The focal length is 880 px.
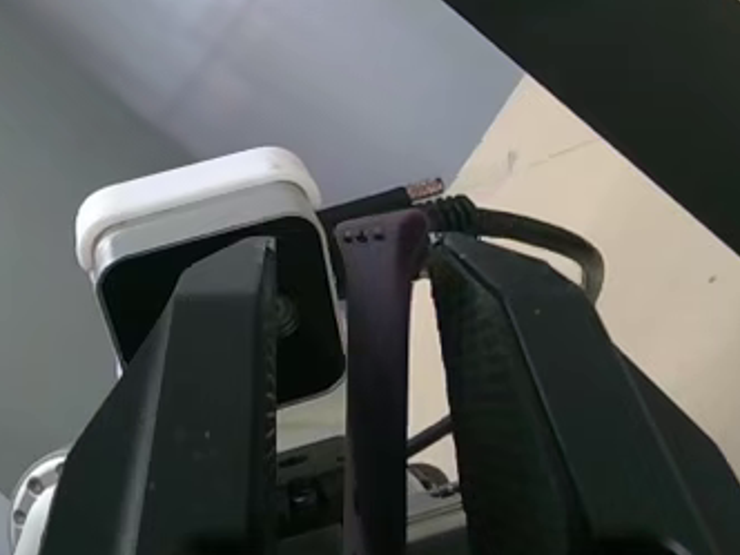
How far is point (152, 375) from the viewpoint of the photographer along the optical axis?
7.1 centimetres

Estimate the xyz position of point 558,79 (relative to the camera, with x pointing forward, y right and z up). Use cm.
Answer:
(21.1, 4.4, 4.7)

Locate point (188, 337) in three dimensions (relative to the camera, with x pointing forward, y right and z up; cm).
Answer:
(7.5, -1.6, -0.5)

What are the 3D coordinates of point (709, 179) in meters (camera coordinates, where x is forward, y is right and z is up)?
(0.226, 0.084, 0.025)

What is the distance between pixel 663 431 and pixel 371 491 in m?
0.033

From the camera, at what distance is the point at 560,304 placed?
80 mm

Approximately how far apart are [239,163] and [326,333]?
0.036 meters

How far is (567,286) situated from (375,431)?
0.077 feet

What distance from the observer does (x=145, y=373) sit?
7.2 cm

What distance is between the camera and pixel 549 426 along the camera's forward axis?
0.068 meters

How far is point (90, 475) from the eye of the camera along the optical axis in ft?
0.211

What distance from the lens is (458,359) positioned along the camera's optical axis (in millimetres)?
95

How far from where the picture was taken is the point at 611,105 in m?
0.215

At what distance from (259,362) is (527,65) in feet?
0.505

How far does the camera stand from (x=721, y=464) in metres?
0.069

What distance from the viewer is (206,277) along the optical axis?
87 millimetres
